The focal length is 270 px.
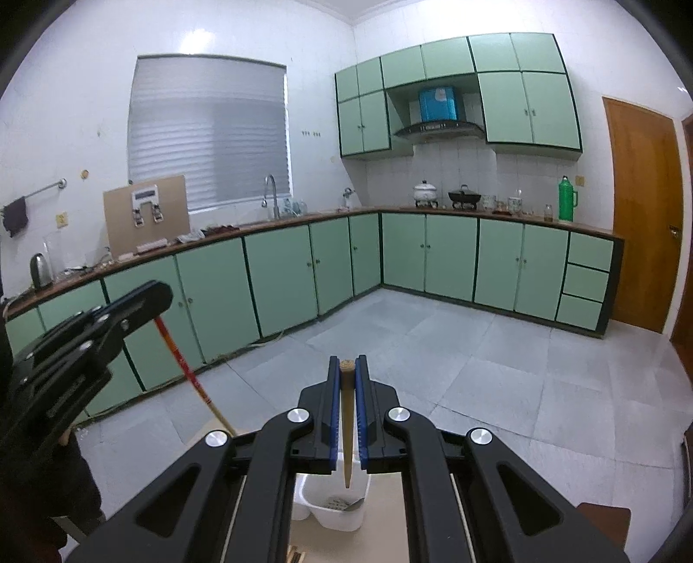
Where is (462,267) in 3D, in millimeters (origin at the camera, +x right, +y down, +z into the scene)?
(919, -218, 1977)

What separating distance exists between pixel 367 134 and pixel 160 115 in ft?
6.079

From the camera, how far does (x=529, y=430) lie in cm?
83.4

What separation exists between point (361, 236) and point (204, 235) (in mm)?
1311

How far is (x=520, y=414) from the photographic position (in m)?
0.933

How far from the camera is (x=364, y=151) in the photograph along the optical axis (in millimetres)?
2328

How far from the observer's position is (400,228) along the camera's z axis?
2.258 metres

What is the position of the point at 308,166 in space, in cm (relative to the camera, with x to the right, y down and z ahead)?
(-36.6, -120.5, 227.7)

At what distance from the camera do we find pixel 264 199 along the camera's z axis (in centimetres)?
199.2

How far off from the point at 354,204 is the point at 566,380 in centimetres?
250.5

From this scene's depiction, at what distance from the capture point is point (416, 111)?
219.2cm

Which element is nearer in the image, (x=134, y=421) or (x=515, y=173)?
(x=134, y=421)

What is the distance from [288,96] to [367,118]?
789 millimetres

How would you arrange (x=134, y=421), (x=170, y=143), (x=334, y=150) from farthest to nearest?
(x=334, y=150) > (x=170, y=143) > (x=134, y=421)

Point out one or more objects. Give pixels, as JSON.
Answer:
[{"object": "plain wooden chopstick", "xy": [346, 432]}]

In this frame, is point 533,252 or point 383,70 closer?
point 533,252

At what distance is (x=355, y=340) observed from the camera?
170.1cm

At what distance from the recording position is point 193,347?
1.321 meters
